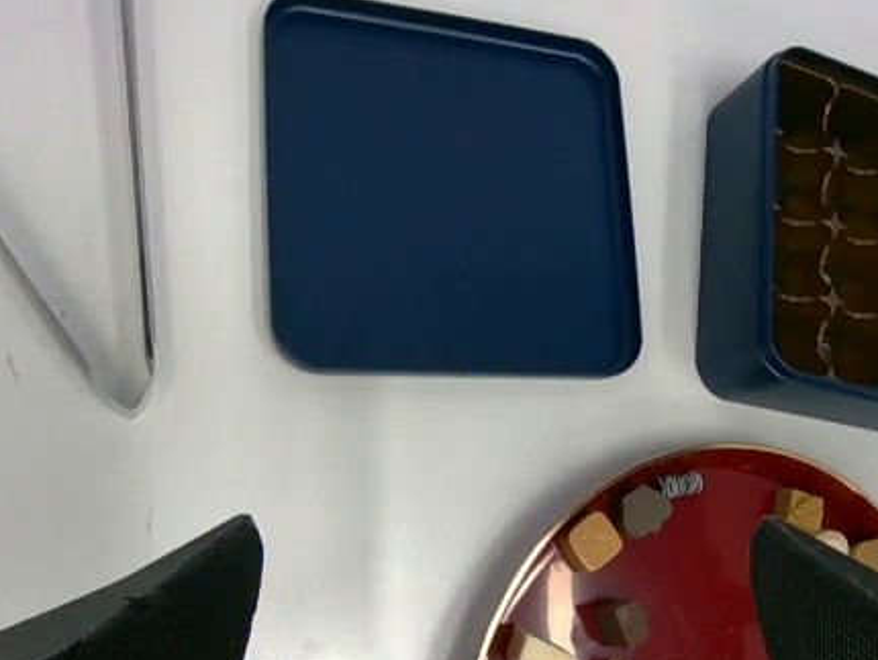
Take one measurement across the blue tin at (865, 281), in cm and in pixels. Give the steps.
Actual span ≈ 19.6 cm
Opposite edges: (859, 425), (875, 78)
Span in pixels = √((875 − 859)² + (425 − 78)²) = 347 px
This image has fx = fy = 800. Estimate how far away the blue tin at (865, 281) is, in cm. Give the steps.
Depth = focal length × actual span / span in pixels = 800 × 19.6 / 347 = 45.2 cm
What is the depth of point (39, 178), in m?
0.332
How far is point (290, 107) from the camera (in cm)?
37.7
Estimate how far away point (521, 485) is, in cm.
39.2
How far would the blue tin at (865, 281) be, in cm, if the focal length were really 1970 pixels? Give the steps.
Depth = focal length × actual span / span in pixels = 1970 × 19.6 / 347 = 111.3 cm
